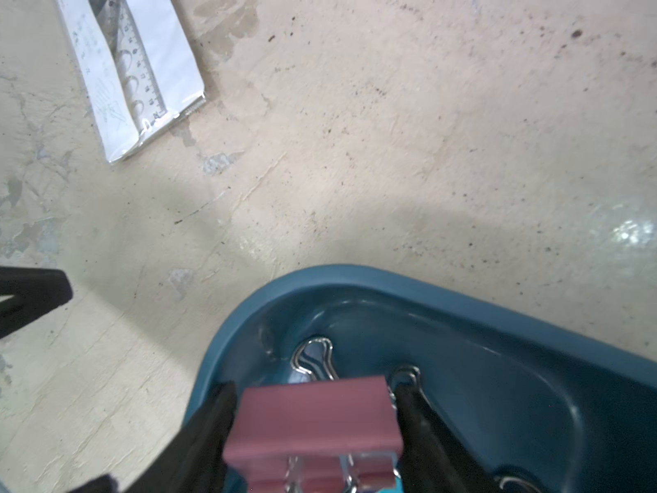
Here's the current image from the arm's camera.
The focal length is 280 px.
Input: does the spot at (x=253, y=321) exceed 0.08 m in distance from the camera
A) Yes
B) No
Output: A
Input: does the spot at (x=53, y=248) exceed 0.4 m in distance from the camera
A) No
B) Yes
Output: A
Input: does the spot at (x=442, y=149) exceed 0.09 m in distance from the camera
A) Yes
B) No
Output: A
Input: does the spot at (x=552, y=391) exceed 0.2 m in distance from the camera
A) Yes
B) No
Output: B
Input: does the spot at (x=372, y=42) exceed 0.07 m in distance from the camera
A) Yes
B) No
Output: A
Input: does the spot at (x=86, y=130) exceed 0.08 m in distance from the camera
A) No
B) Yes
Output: B
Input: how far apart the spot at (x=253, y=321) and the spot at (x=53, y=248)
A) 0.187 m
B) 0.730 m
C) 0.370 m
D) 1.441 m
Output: A
